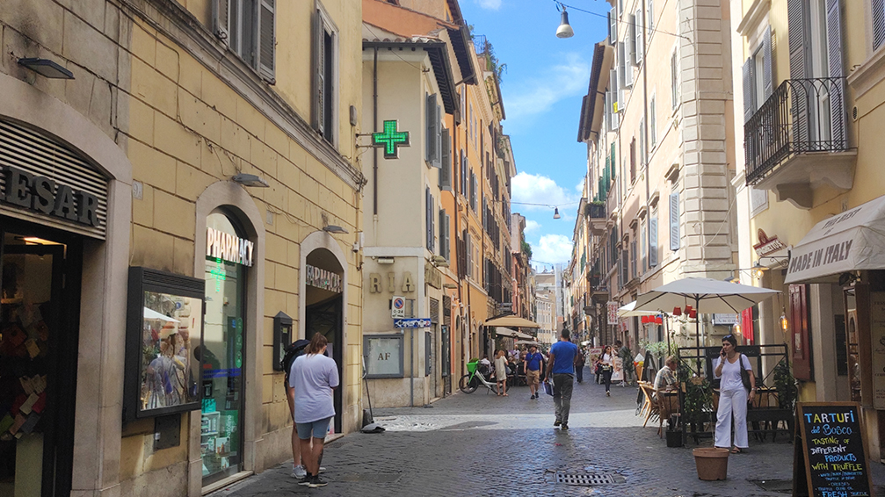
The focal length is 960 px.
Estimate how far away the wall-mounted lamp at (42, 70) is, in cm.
624.2
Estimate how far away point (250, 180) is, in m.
10.23
